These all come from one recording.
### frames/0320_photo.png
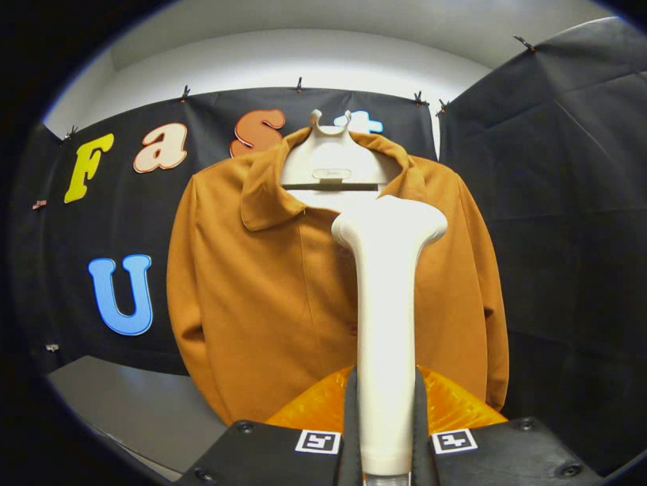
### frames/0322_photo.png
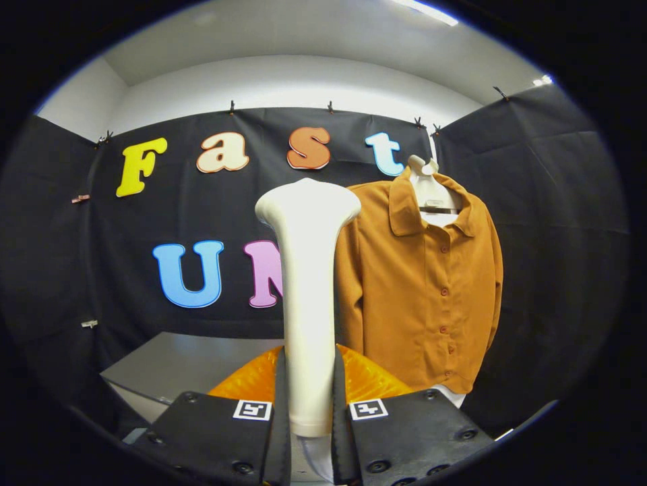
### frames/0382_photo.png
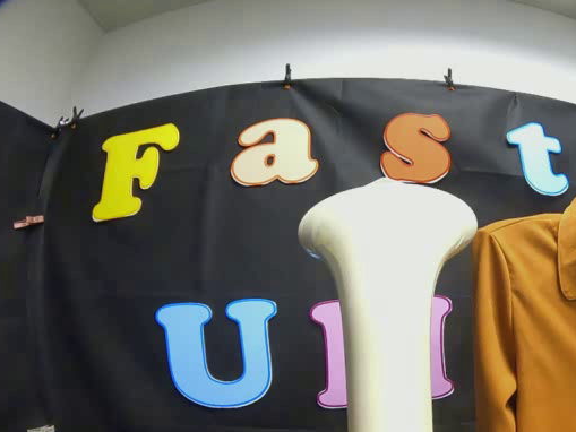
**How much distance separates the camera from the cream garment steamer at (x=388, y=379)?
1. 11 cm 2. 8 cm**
1. 11 cm

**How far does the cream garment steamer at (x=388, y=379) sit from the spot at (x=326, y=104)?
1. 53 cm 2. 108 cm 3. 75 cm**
2. 108 cm

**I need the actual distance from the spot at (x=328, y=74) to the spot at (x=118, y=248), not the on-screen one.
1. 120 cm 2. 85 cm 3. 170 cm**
2. 85 cm

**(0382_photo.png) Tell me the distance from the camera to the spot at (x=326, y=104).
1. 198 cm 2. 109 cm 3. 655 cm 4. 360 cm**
2. 109 cm

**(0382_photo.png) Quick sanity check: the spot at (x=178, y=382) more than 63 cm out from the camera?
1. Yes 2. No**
1. Yes

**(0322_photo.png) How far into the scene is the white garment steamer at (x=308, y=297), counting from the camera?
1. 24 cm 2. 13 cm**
2. 13 cm

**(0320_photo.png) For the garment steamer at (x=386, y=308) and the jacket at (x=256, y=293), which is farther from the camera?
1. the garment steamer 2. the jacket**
2. the jacket

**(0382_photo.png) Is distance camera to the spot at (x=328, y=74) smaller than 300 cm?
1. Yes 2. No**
1. Yes

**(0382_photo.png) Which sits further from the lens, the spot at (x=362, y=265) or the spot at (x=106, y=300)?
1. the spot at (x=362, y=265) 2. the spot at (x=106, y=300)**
2. the spot at (x=106, y=300)

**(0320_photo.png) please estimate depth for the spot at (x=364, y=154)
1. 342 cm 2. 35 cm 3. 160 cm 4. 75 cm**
2. 35 cm

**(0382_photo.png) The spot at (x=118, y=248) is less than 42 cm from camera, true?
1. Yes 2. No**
2. No

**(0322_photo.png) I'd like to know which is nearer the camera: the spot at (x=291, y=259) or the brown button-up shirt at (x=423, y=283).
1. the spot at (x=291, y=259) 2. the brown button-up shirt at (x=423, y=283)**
1. the spot at (x=291, y=259)

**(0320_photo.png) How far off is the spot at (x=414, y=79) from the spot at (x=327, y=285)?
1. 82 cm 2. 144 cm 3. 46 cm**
2. 144 cm

